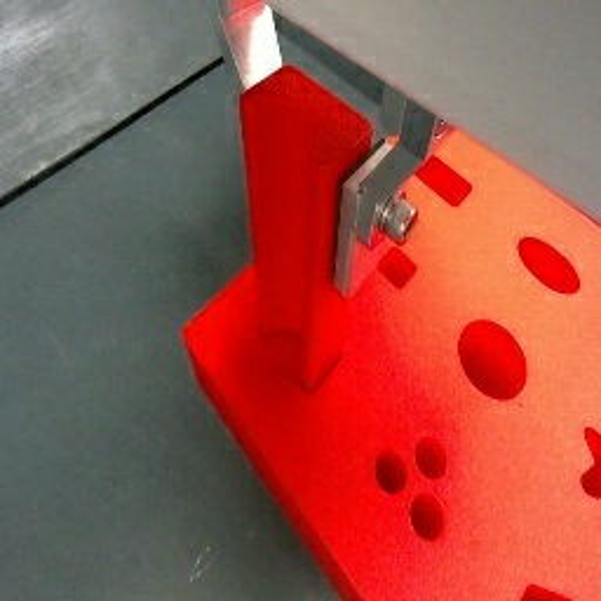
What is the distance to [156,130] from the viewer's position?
1.126ft

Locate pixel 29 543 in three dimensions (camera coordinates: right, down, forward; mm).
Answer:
(-144, 100, 198)

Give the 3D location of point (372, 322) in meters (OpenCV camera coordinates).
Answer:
(0.043, 0.009, 0.202)

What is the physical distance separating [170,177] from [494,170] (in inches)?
10.10

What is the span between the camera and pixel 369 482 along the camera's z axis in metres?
0.167

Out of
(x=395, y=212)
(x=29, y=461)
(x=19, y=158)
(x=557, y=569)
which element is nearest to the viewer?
(x=395, y=212)

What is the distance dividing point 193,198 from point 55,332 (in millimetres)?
128

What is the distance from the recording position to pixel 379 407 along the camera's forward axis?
18.2 cm

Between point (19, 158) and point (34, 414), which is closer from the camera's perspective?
point (34, 414)

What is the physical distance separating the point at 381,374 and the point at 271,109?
117 mm

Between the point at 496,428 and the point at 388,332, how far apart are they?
0.206ft

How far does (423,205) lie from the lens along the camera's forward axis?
0.786 ft

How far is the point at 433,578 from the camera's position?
0.498 ft

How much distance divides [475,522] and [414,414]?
43mm

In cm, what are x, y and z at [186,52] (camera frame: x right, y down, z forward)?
(-10.9, -18.9, 37.0)

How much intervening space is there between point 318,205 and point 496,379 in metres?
0.162

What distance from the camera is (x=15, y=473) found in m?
0.213

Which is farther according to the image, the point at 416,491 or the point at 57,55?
the point at 57,55

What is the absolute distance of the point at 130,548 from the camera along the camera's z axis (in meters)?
0.198

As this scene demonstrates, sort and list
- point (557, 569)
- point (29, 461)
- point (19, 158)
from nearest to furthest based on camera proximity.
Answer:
point (557, 569)
point (29, 461)
point (19, 158)

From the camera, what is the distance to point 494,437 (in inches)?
6.98

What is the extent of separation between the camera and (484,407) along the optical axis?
7.23 inches
